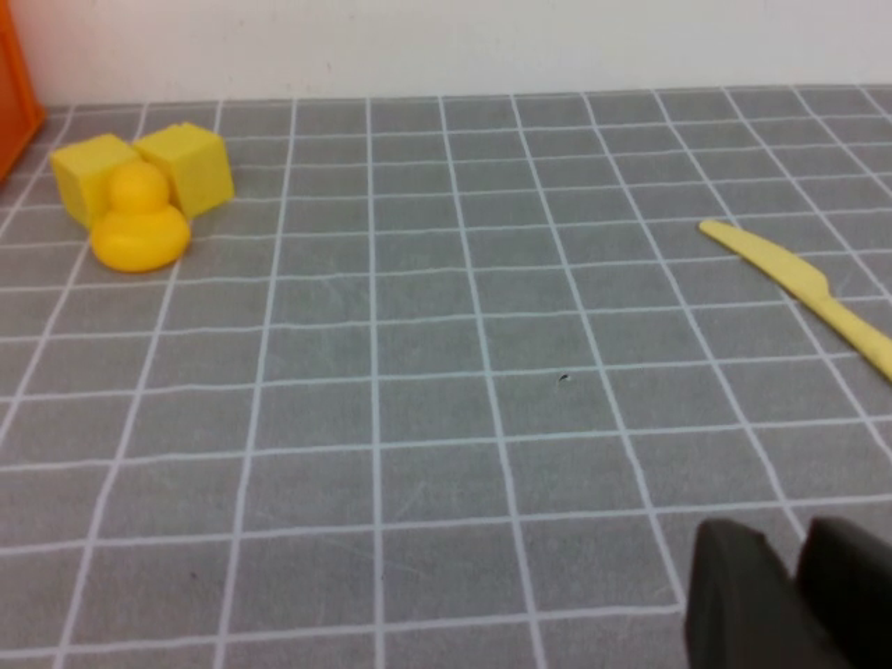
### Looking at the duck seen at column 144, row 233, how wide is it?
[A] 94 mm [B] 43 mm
B

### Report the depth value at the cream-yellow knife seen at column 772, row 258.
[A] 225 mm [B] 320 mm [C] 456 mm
C

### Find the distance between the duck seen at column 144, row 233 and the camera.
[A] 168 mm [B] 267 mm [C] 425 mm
C

